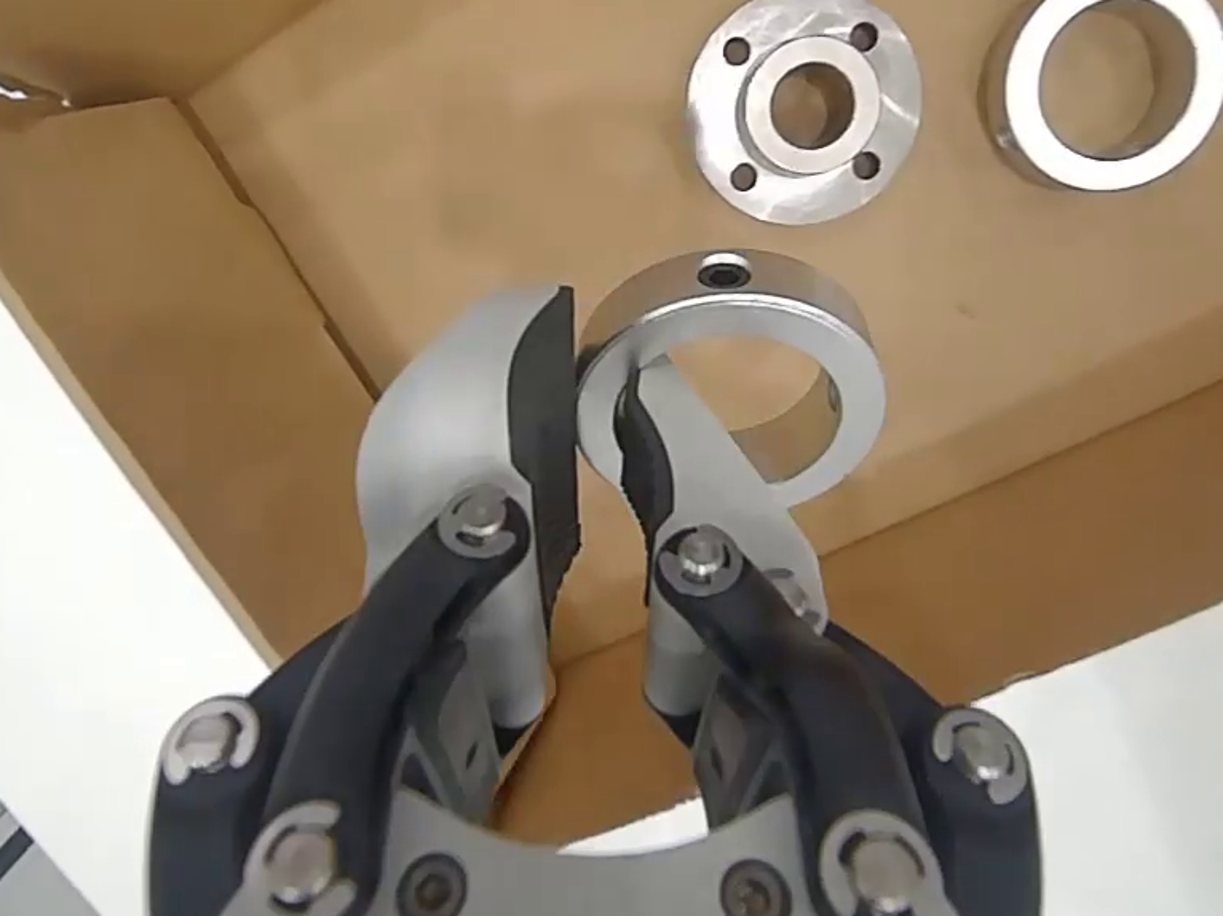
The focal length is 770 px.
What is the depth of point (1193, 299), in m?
0.191
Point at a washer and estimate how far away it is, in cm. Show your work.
Location: (821, 32)
Edges: (687, 104), (920, 104)
Size in the image = 920 - 687 = 233 px
Real size: about 5.5 cm
Depth = focal length * real size / size in the image = 770 * 5.5 / 233 = 18.2 cm
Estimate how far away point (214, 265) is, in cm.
19.2
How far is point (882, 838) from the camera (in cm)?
6.1
